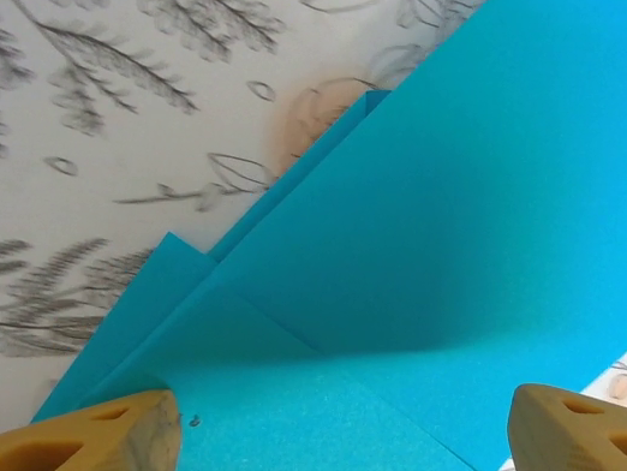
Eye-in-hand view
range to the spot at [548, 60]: 9.2cm
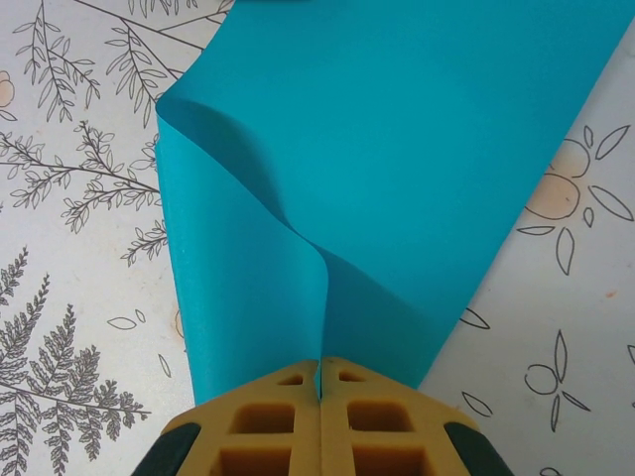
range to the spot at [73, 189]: 12.0cm
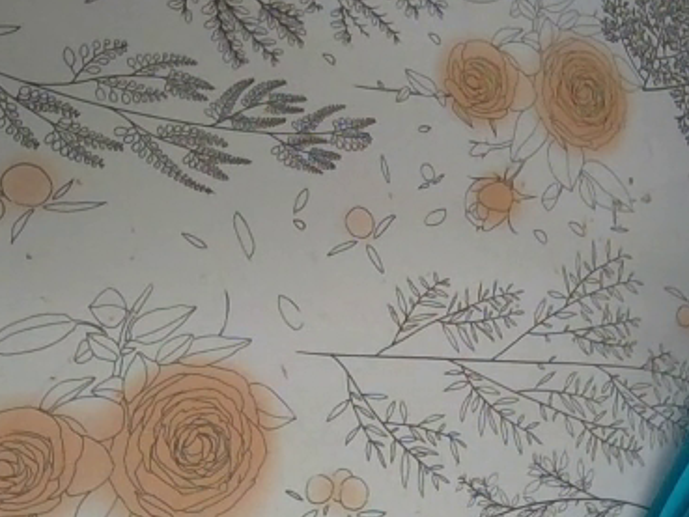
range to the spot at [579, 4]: 25.8cm
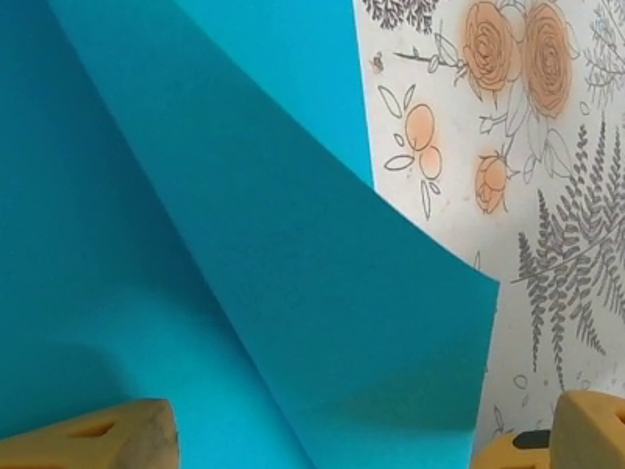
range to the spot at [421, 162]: 15.3cm
